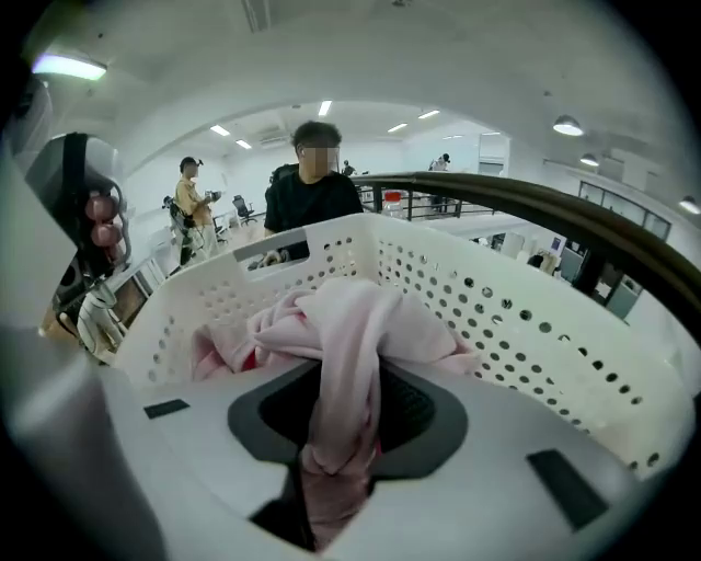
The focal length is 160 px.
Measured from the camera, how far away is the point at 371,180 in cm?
89.7

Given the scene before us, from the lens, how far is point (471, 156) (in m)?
3.43

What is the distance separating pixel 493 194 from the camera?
29.6 cm

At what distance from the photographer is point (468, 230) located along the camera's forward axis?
2.81m

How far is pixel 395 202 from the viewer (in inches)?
11.70

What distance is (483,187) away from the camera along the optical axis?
1.039 ft

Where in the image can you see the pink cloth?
(348, 362)

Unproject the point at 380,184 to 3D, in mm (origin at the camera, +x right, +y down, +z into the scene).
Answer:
(160, -511, 829)

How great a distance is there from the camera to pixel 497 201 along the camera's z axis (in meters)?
0.29

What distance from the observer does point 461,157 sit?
3669 millimetres
